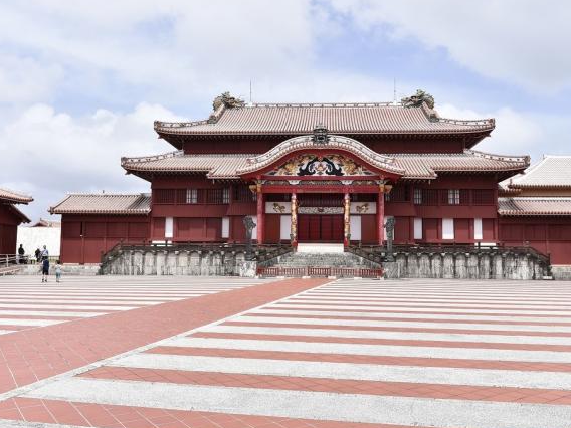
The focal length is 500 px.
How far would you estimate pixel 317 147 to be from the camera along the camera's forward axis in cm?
3386

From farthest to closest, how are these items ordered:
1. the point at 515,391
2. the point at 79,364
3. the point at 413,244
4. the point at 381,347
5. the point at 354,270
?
the point at 413,244 > the point at 354,270 > the point at 381,347 > the point at 79,364 > the point at 515,391

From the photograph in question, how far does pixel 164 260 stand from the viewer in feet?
105

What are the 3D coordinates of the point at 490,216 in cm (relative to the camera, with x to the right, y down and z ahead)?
(1489, 18, 3617)

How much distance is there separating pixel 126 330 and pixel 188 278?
18.5m

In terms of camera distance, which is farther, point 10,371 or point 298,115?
point 298,115

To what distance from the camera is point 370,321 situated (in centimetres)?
1092

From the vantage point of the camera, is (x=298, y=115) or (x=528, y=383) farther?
(x=298, y=115)

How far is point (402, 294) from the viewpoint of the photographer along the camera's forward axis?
694 inches

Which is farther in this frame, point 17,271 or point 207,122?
point 207,122

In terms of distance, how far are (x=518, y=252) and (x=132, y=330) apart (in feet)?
85.3

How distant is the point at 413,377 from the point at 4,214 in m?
39.6

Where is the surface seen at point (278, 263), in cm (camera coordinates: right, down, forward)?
(-40, 305, 3067)

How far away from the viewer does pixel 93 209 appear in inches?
1496

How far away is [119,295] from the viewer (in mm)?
17099

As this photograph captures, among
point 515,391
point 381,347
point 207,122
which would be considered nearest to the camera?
point 515,391

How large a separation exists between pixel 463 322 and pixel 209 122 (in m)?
34.4

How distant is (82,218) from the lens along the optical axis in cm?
3879

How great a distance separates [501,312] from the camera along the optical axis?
12.6 meters

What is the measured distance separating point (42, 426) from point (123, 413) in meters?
0.69

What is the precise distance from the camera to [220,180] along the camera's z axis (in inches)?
1433

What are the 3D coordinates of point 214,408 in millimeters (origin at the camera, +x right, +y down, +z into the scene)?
(-702, 1929, 4965)

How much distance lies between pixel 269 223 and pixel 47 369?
31397 mm
